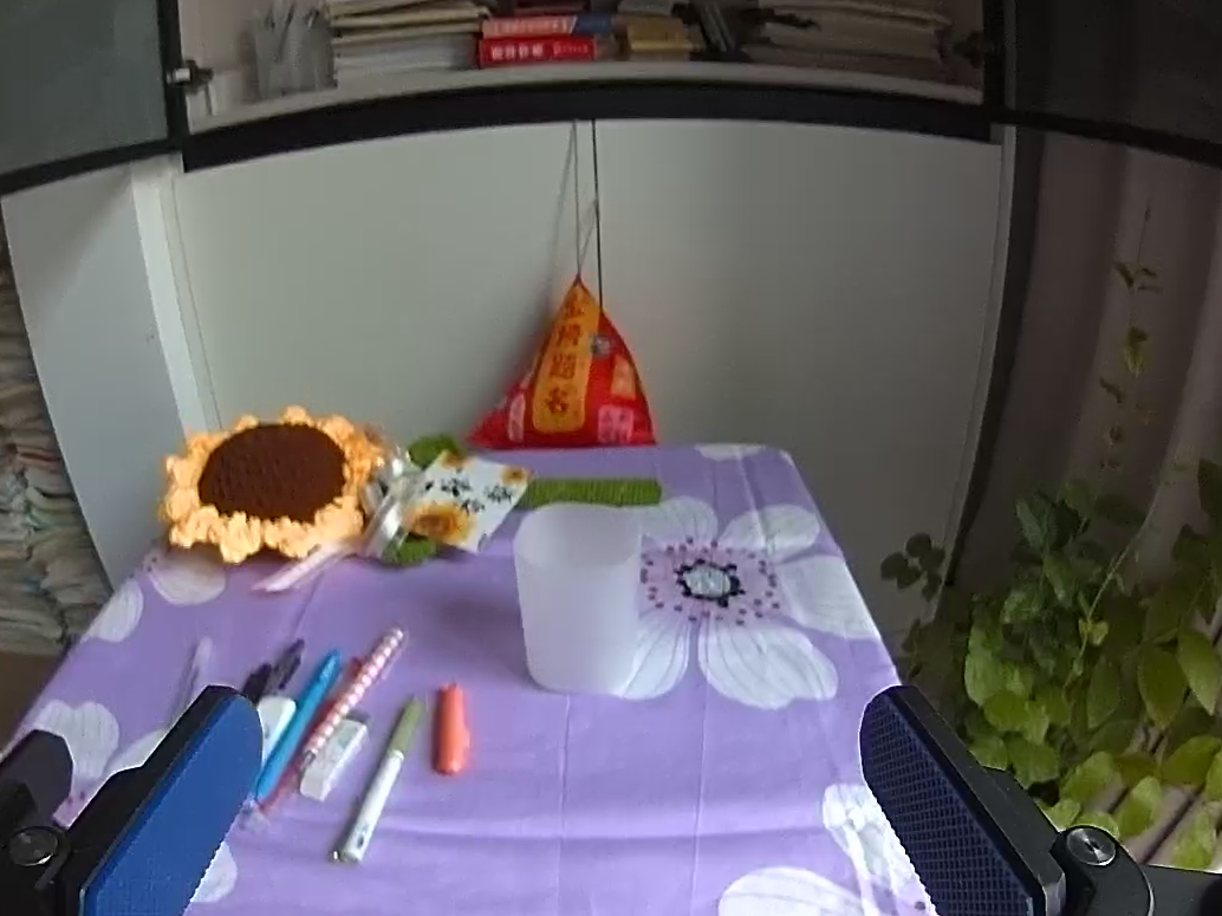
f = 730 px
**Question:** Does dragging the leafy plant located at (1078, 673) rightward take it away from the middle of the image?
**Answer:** Yes.

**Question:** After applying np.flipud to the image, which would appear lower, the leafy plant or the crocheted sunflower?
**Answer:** The crocheted sunflower.

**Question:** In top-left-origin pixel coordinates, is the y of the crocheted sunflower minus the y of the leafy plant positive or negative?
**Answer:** Negative.

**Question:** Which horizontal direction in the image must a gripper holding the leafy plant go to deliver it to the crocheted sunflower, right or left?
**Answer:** Left.

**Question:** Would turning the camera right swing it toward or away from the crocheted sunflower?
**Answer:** Away from.

